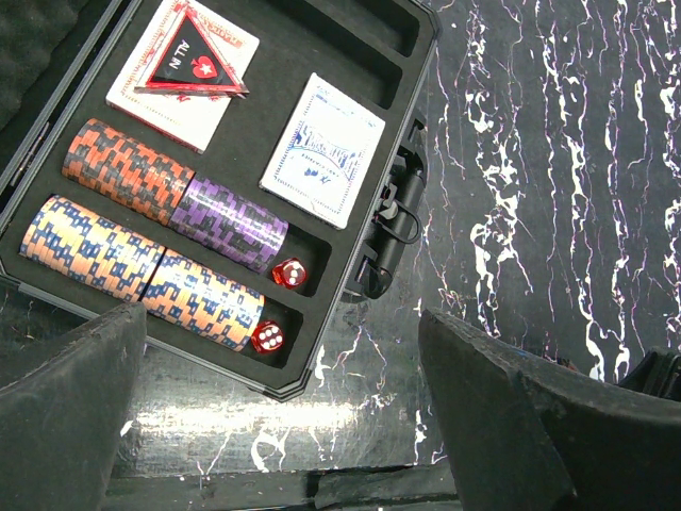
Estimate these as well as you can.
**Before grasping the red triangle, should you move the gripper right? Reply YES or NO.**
NO

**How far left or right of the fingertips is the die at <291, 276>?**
right 0.005 m

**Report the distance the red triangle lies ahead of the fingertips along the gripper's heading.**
approximately 0.192 m

